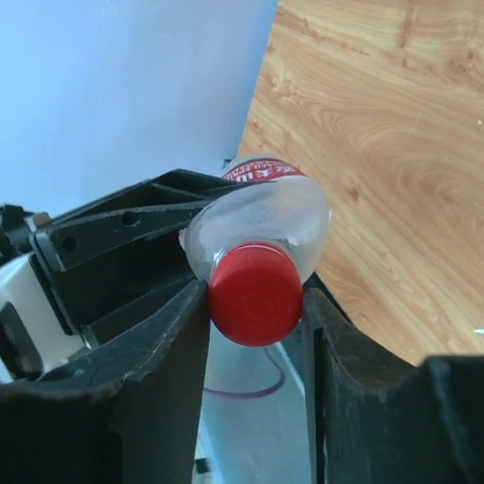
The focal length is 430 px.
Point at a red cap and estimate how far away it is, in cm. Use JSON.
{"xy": [254, 284], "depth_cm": 13.3}
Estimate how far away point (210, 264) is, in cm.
20.2
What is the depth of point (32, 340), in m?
0.213
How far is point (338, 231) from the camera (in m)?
0.505
